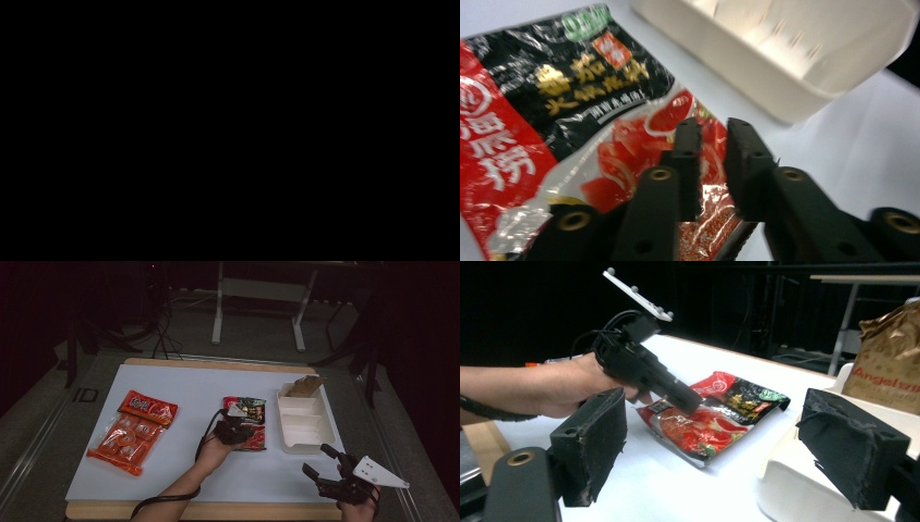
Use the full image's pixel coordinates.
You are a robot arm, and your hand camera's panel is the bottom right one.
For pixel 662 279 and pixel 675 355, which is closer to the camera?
pixel 675 355

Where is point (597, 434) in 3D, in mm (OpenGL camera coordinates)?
(-29, -14, -74)

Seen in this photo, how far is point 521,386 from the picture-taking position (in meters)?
0.27

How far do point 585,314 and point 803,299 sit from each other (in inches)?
68.82

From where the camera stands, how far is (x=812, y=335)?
6.865 feet

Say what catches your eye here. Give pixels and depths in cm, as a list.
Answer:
- packet (715,418): 33.1 cm
- tray (787,484): 18.8 cm

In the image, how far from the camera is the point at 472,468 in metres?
0.35

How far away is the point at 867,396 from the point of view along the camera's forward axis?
0.948 ft

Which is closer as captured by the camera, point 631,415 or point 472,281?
point 631,415

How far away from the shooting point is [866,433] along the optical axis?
2.61 inches

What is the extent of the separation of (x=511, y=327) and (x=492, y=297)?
0.13 m

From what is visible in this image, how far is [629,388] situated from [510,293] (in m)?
1.06

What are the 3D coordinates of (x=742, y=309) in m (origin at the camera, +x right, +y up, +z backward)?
(0.362, 0.556, -1.604)

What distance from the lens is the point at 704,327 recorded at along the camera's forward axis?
1.69 m

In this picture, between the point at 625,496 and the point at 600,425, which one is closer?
the point at 600,425

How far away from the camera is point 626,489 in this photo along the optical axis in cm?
27.4

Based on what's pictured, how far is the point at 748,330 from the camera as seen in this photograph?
67.37 inches

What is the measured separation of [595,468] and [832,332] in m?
2.33
